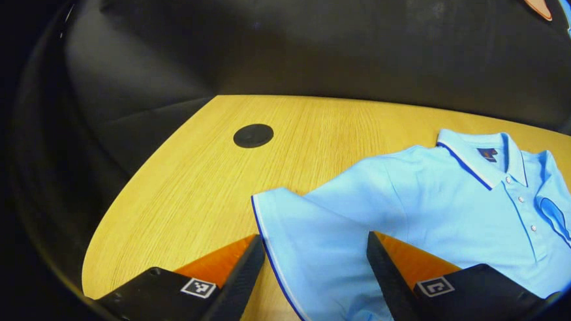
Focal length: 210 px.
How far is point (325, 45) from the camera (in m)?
0.279
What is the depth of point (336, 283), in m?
0.111
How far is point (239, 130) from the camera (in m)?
0.250
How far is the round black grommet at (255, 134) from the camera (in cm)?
26.1
